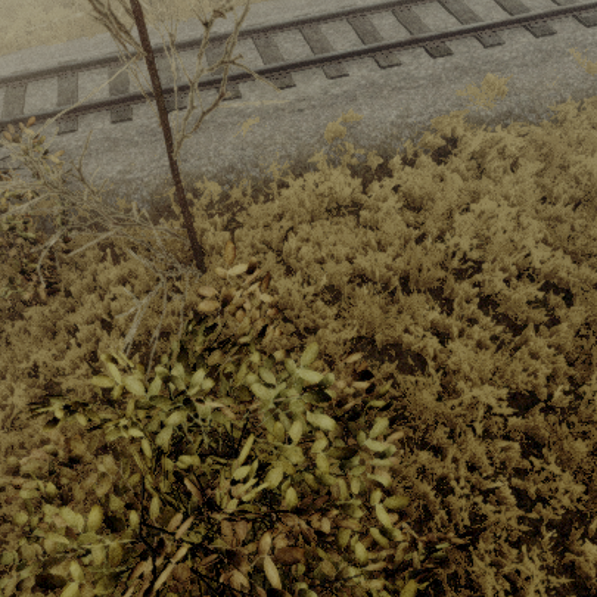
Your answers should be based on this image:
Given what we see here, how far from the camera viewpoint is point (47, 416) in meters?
5.79

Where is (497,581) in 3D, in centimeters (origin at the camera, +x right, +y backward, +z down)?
(190, -510, 277)

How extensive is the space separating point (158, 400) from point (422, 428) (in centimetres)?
397

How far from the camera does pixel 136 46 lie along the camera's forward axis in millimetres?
4066

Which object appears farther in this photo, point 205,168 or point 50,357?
point 205,168

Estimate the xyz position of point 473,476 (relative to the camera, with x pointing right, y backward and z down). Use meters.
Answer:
(1.83, -5.47, 1.90)

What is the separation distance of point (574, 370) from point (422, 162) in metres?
3.89

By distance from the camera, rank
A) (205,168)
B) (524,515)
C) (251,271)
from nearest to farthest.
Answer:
(251,271) → (524,515) → (205,168)

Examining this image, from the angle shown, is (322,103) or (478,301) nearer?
(478,301)

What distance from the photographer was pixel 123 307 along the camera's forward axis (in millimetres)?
6571

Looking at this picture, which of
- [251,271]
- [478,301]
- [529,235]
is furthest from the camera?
[529,235]

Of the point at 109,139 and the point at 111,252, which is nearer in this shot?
the point at 111,252

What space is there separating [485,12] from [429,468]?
30.8 ft

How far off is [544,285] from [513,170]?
2.39 meters

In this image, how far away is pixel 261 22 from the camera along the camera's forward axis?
32.7 feet

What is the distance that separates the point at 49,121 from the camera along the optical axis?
3.22 metres

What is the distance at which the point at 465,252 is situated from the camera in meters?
7.54

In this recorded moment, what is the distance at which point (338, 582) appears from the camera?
10.0 feet

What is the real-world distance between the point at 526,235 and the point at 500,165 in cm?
188

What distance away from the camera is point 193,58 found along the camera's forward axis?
935 centimetres

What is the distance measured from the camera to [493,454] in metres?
5.85

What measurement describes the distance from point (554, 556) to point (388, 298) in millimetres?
3362

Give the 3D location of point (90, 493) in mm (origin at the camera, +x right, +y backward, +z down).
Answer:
(-2380, -5209, 2198)
